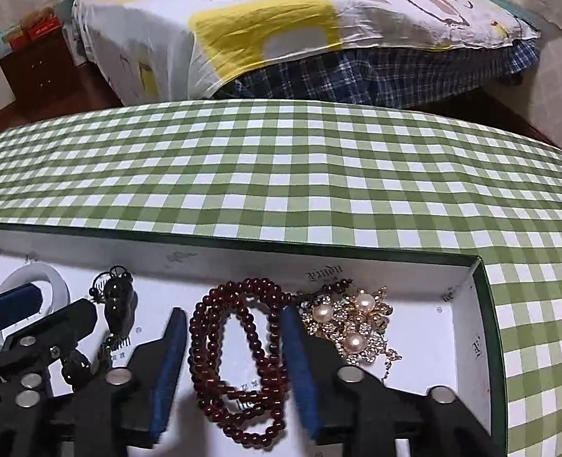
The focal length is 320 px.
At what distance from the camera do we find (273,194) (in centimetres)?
21.9

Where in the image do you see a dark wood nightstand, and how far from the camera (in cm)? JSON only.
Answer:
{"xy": [41, 63], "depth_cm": 129.8}

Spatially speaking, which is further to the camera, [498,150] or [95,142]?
[95,142]

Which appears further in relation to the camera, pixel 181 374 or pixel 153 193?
pixel 153 193

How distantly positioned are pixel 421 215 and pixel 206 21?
0.312m

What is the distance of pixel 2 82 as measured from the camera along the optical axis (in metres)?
1.374

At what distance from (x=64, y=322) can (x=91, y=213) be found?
12.0cm

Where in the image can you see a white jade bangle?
(54, 282)

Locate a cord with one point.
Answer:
(118, 297)

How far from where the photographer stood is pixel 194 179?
23.3cm

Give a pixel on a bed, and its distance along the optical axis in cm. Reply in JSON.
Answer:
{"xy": [308, 12], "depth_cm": 35.4}

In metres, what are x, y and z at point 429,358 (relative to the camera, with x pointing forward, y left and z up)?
(0.134, -0.075, -0.062)

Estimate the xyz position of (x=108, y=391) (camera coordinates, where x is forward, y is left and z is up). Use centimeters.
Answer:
(6.3, 4.2, -4.1)

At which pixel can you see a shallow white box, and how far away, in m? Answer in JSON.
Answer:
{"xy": [472, 300], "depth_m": 0.130}

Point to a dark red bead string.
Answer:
(231, 356)

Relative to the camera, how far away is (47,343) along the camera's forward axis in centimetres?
9.0

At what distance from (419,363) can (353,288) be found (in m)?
0.051

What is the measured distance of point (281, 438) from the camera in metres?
0.114

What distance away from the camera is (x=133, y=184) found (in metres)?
0.232

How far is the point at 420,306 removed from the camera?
0.497ft

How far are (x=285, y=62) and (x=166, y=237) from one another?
1.087ft

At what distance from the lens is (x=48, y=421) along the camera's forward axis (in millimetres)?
51

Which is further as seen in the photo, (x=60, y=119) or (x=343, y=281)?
(x=60, y=119)
